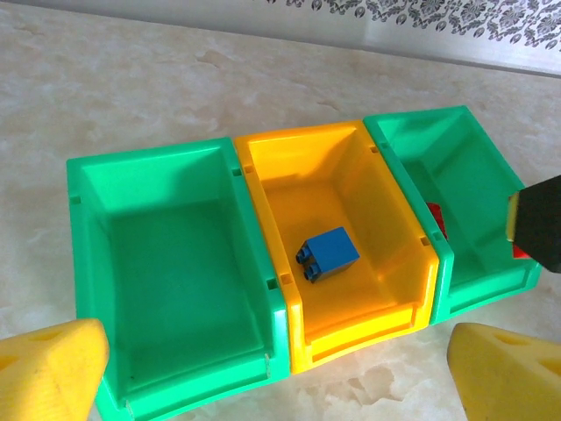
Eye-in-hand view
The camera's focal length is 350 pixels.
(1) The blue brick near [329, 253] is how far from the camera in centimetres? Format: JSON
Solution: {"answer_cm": 28.9}
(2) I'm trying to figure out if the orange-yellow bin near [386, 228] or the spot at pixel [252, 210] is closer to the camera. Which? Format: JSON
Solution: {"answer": "spot at pixel [252, 210]"}
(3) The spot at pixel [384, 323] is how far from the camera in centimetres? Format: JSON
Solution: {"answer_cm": 26.3}
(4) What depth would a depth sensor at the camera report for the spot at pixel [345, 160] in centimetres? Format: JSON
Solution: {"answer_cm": 33.0}
